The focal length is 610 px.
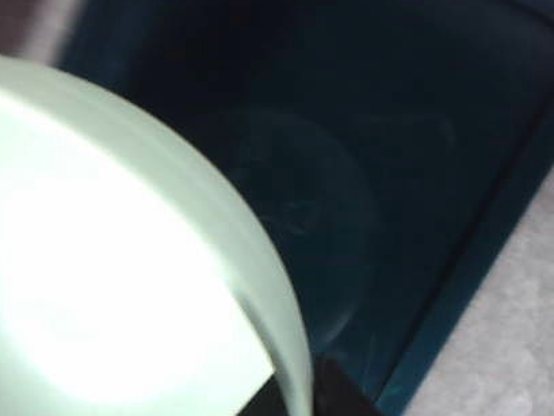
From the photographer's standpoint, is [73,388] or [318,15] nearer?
[73,388]

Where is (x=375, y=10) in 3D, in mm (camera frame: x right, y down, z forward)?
(31, -62, 195)

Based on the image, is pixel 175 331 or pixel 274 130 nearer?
pixel 175 331

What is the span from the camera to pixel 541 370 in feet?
0.65

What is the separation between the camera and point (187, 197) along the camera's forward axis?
90 millimetres

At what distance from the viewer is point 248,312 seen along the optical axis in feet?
0.28

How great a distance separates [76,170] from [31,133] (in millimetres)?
11

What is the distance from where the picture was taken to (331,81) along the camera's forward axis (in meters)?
0.20

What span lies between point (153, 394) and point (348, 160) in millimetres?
96

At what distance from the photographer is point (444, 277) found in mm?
199

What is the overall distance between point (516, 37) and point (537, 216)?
0.06 metres

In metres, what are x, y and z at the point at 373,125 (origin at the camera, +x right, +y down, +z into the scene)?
(0.031, -0.027, 0.199)

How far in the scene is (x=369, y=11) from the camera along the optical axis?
19.6 centimetres

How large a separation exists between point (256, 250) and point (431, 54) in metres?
0.12

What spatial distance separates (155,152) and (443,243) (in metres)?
0.13

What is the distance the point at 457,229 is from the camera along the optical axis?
0.644 feet

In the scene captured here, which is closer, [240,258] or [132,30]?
[240,258]

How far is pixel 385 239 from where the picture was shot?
7.93 inches

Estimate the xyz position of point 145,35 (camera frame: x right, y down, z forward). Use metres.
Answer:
(-0.044, -0.057, 0.210)

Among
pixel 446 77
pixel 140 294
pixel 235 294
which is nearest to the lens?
pixel 235 294

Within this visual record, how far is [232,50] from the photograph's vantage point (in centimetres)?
20.5

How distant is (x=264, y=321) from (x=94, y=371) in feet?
0.28

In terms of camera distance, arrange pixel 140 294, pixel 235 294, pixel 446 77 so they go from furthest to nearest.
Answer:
1. pixel 446 77
2. pixel 140 294
3. pixel 235 294
